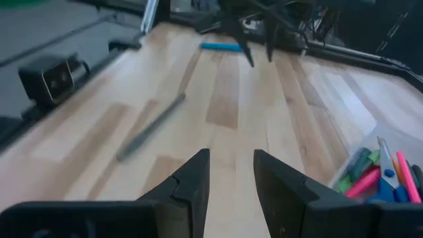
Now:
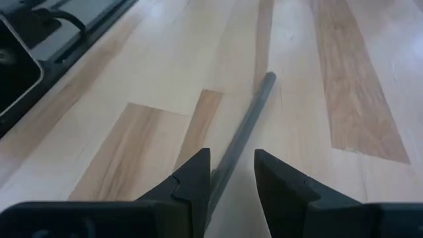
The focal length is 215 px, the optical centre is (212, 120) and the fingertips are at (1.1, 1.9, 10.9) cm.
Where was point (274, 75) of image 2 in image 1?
[184, 95]
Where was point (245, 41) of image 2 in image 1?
[175, 79]
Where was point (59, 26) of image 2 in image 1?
[79, 67]
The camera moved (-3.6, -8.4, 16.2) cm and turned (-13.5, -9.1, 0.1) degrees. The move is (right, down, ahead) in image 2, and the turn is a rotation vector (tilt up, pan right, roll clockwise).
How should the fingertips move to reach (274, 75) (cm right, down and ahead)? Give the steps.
Same point in image 1: (184, 95)
Lens distortion: small
Corrected for the turn = (184, 95) rotated by (13.5, 9.1, -0.1) degrees = (218, 42)
Disparity in x = 218 - 274 = -56 px
Pixels from centre = 218 - 212 = 6 px
Depth = (focal length × move right - pixels from centre × move ahead) / disparity = (215 × (-3.6) - 6 × 16.2) / (-56) = (-774 - 97.2) / (-56) = -871.2 / (-56) = 15.6 cm
Right of the camera = (x - centre x) × depth / focal length = (274 - 212) × 15.6 / 215 = 4.5 cm
Down from the camera = (y - centre y) × depth / focal length = (75 - 120) × 15.6 / 215 = -3.3 cm
Offset = (right, down, depth) - fingertips = (4.5, -3.3, 15.6) - (1.1, 1.9, 10.9) = (3.4, -5.2, 4.7) cm
Between the fingers? no
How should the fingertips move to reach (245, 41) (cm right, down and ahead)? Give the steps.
Same point in image 1: (175, 79)
Lens distortion: small
Corrected for the turn = (175, 79) rotated by (13.5, 9.1, -0.1) degrees = (208, 24)
Disparity in x = 208 - 245 = -37 px
Pixels from centre = 208 - 212 = -4 px
Depth = (focal length × move right - pixels from centre × move ahead) / disparity = (215 × (-3.6) - (-4) × 16.2) / (-37) = (-774 - (-64.8)) / (-37) = -709.2 / (-37) = 19.2 cm
Right of the camera = (x - centre x) × depth / focal length = (245 - 212) × 19.2 / 215 = 2.9 cm
Down from the camera = (y - centre y) × depth / focal length = (41 - 120) × 19.2 / 215 = -7.1 cm
Offset = (right, down, depth) - fingertips = (2.9, -7.1, 19.2) - (1.1, 1.9, 10.9) = (1.8, -9.0, 8.3) cm
Between the fingers? no
